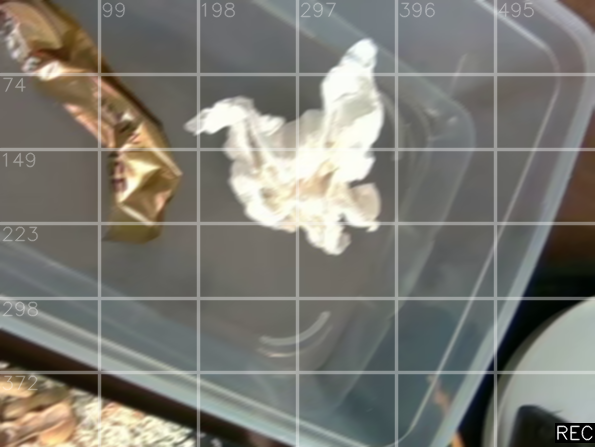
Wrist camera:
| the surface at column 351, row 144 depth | 22.9 centimetres |
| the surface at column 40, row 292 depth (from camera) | 23.4 centimetres |
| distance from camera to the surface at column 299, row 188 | 25.1 centimetres |
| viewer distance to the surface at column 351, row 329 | 29.4 centimetres |
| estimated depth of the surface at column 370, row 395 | 25.4 centimetres |
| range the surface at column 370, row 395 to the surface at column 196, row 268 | 10.5 centimetres |
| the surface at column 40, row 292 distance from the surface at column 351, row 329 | 16.1 centimetres |
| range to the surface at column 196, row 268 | 27.1 centimetres |
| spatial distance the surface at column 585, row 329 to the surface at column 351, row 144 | 21.2 centimetres |
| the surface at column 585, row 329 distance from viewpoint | 33.8 centimetres |
